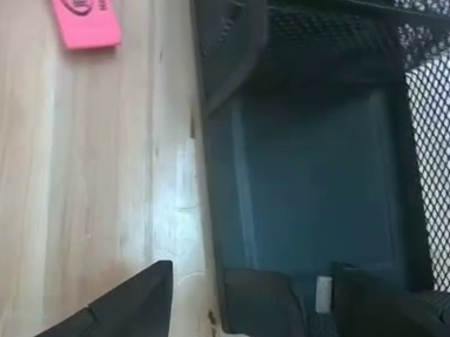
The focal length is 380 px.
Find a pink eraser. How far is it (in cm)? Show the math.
Pixel: (86, 14)
Edges: (58, 22), (116, 22)
Apparent size = 116 - 58 = 58 px
Physical size ≈ 2.0 cm
Distance = focal length * physical size / apparent size = 380 * 2.0 / 58 = 13.1 cm
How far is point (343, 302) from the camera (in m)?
0.10
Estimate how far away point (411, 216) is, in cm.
17.8
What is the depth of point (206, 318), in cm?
14.2
